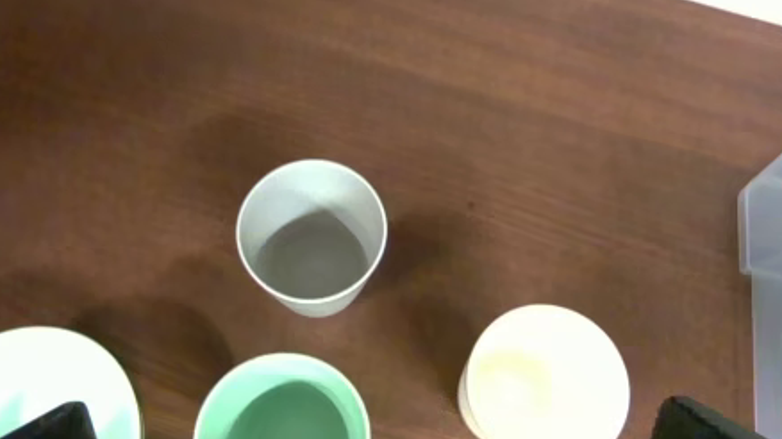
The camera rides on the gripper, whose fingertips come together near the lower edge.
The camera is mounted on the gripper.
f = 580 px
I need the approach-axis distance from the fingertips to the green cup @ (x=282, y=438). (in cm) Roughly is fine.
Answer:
17 centimeters along the approach axis.
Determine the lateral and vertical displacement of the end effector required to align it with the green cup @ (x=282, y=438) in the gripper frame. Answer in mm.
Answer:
Go 57 millimeters to the left and 183 millimeters down.
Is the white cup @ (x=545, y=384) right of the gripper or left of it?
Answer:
Right, no doubt.
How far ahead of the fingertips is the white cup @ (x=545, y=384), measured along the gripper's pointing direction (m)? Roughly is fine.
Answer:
0.20 meters in the pointing direction.
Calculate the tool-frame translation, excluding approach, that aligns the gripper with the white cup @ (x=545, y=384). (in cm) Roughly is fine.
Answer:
The alignment correction needed for the white cup @ (x=545, y=384) in the tool frame is 10 centimeters to the right and 17 centimeters down.
